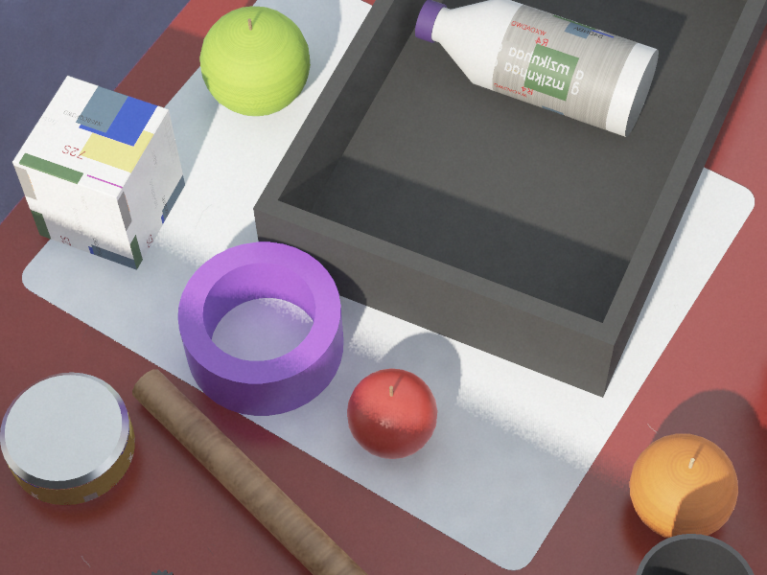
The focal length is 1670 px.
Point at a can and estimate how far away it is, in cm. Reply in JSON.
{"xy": [67, 438], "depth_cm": 109.2}
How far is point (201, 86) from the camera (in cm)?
127.8
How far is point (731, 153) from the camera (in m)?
1.237
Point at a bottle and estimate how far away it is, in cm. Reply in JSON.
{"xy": [545, 59], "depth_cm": 120.4}
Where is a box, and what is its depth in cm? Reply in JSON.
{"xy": [101, 172], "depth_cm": 112.4}
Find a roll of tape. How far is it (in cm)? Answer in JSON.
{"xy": [250, 283], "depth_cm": 116.2}
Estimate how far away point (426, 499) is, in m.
1.101
